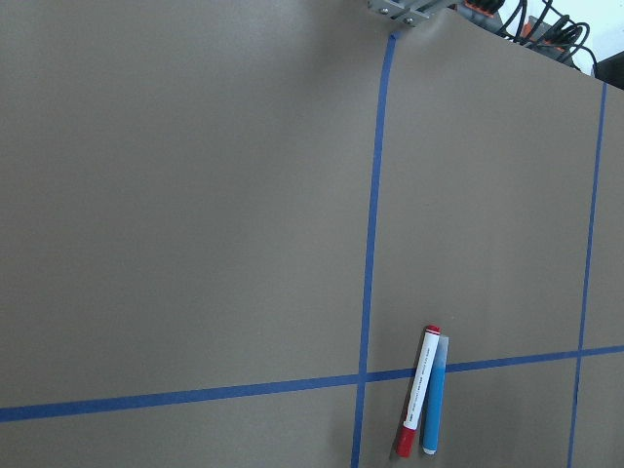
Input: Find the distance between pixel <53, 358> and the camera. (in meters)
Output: about 0.330 meters
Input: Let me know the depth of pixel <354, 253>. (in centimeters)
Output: about 45.7 centimeters
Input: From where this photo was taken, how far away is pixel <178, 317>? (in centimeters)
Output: about 37.3 centimeters
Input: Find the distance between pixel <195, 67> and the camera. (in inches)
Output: about 14.6 inches
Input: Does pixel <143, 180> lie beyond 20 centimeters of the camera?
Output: yep
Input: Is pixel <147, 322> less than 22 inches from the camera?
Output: yep
